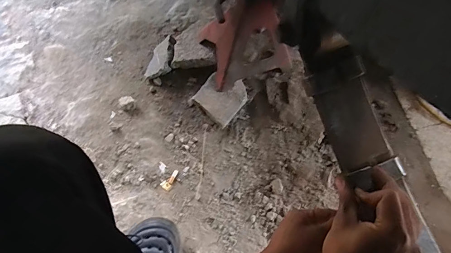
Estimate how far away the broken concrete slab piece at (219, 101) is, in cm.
73.5
